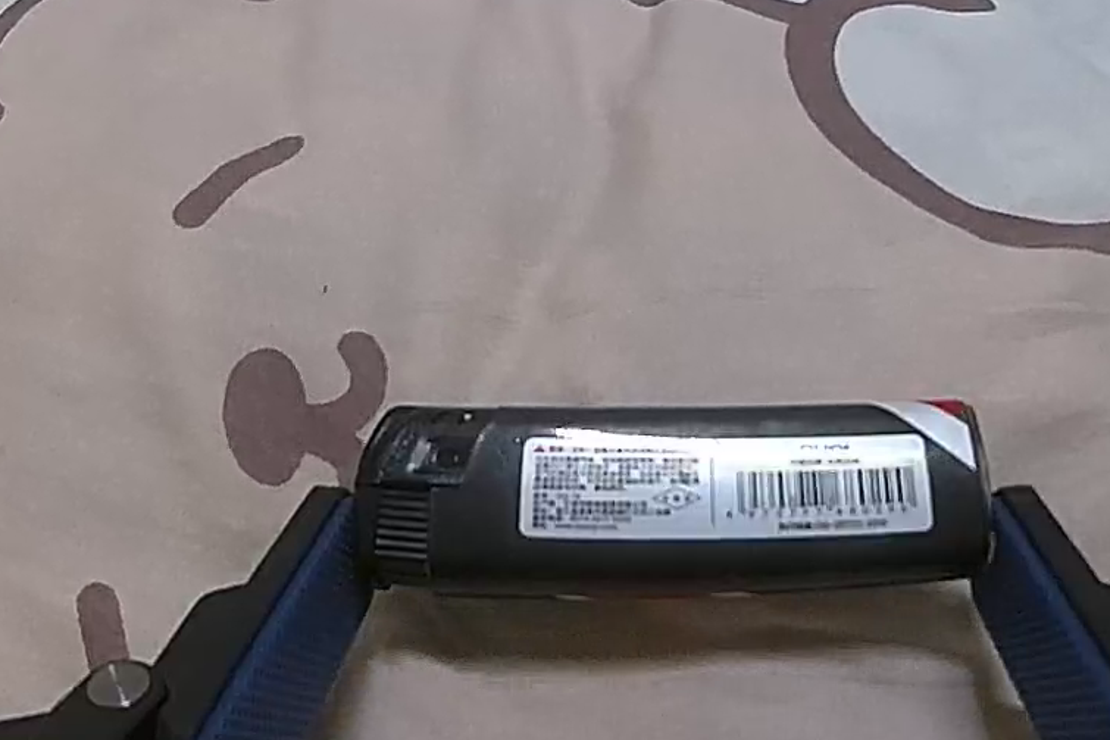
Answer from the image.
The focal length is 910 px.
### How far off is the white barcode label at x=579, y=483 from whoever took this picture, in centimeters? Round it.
Approx. 10 cm

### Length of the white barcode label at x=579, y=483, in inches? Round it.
Approx. 2 in

